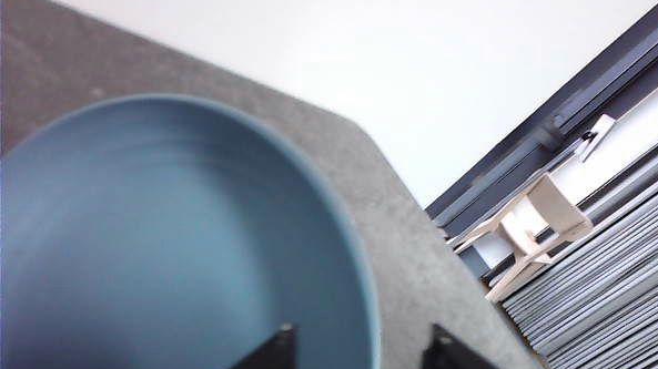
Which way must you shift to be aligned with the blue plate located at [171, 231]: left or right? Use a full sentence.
The lateral correction needed for the blue plate located at [171, 231] is to the left.

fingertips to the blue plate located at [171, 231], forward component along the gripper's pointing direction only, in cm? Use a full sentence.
The fingertips would come level with the blue plate located at [171, 231] after a forward move of 10.7 centimetres.

